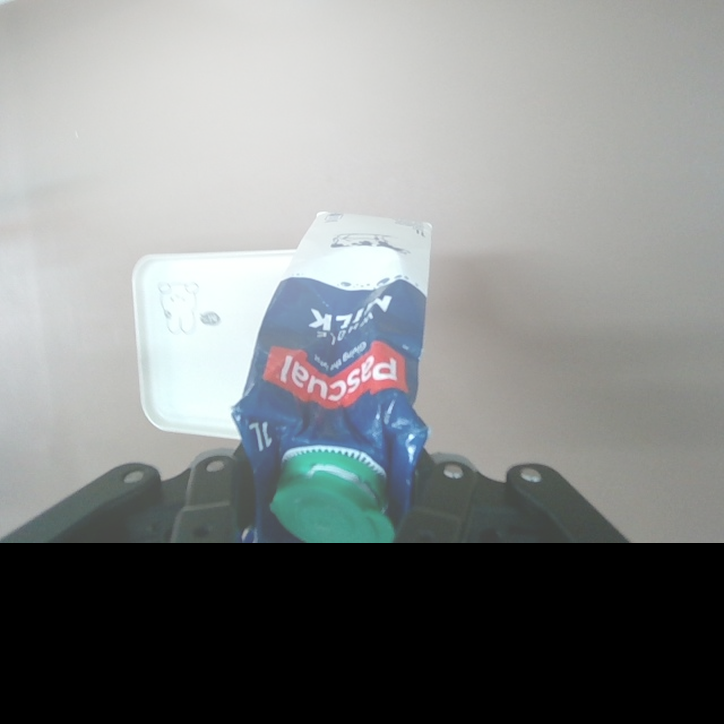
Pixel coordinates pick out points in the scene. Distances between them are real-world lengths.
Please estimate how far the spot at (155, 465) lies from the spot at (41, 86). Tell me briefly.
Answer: 21.1 in or so.
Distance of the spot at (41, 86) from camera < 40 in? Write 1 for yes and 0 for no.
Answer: 1
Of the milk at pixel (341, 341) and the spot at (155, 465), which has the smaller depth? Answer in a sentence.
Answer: The closer one is the milk at pixel (341, 341).
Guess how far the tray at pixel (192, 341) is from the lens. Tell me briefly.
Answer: 21.3 in from the camera.
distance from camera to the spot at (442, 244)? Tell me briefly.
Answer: 17.4 in or so.
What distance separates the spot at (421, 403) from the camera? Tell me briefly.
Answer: Around 18.1 in.
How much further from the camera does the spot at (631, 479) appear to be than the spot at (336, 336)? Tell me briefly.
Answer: Around 9.8 in, I think.
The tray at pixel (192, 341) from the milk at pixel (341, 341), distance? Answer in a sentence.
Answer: The distance is about 17.5 in.
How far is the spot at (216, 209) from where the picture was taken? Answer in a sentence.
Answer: It's about 20.4 in away.
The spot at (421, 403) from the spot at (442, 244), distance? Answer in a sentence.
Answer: I'd say 6.6 in.
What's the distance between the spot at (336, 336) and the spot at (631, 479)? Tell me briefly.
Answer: Close to 15.6 in.
